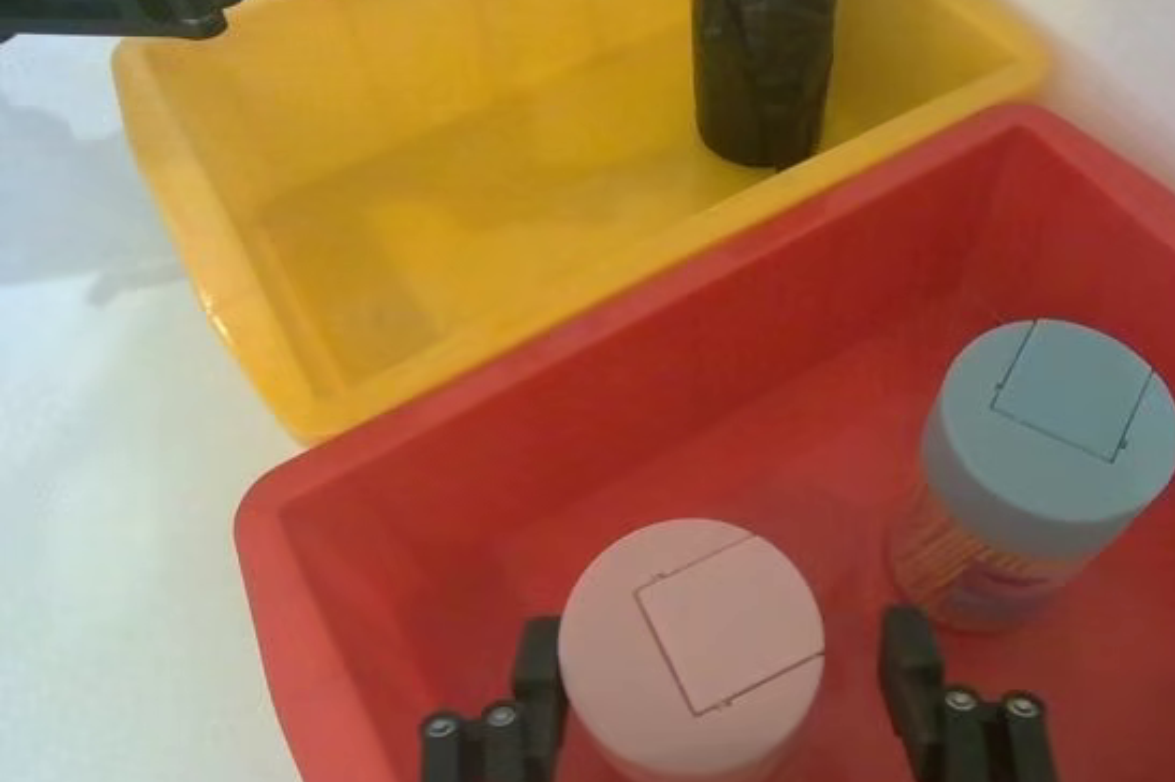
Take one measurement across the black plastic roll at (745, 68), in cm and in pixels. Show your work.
Real size ≈ 4.5 cm
Endpoints: (694, 68), (830, 68)
Size in the image = 830 - 694 = 136 px
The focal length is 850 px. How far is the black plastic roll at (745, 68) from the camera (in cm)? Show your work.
Distance = focal length · real size / size in the image = 850 · 4.5 / 136 = 28.1 cm
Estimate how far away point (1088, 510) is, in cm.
16.2
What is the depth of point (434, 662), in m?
0.233
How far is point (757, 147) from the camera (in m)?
0.299
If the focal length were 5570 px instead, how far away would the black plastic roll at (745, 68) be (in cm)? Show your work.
Distance = focal length · real size / size in the image = 5570 · 4.5 / 136 = 184.3 cm
